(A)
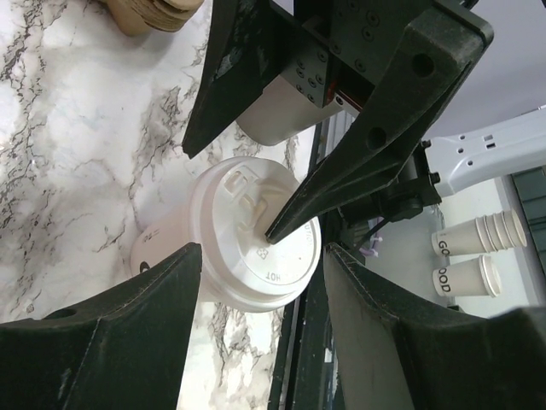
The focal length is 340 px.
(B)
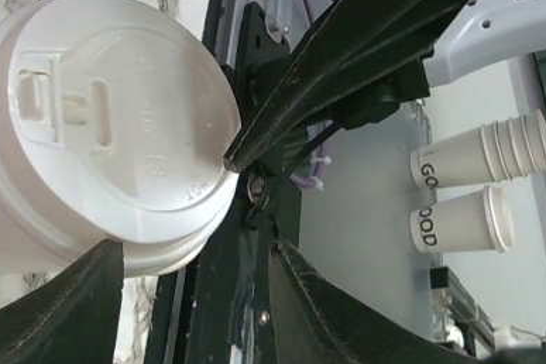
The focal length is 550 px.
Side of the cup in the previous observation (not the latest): right.
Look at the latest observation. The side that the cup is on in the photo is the right.
